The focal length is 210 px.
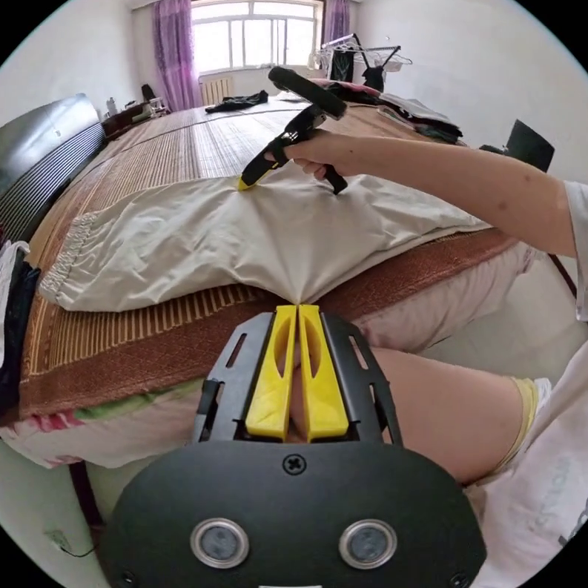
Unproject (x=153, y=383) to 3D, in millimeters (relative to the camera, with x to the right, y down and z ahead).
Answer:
(-179, 111, 216)

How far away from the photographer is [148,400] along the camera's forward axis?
0.701 ft

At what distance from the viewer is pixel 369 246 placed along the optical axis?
1.065ft

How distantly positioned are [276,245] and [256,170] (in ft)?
0.54

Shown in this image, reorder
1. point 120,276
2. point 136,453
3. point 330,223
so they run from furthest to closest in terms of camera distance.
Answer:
point 330,223 → point 120,276 → point 136,453

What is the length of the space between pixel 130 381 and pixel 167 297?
0.421 feet

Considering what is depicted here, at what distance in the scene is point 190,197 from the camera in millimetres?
401

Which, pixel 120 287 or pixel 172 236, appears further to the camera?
pixel 172 236

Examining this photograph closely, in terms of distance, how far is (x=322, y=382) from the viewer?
2.99 inches

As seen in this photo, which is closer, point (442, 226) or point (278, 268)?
point (278, 268)

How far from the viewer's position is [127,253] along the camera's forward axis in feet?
0.95

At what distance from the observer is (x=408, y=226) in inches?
14.66

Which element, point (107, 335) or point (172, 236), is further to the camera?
point (172, 236)

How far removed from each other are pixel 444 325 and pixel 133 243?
606 millimetres

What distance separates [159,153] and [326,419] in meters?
1.03

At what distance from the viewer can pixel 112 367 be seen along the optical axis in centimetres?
21.6

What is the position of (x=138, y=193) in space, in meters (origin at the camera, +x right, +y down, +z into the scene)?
(-0.357, -0.236, 0.376)

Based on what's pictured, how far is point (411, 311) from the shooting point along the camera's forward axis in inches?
11.91

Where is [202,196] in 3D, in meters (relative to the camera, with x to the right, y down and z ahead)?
(-0.198, -0.212, 0.404)

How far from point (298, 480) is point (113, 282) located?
1.195ft

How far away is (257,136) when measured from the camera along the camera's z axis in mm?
685

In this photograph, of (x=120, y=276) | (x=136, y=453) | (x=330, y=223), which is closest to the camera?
(x=136, y=453)

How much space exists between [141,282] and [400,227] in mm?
460
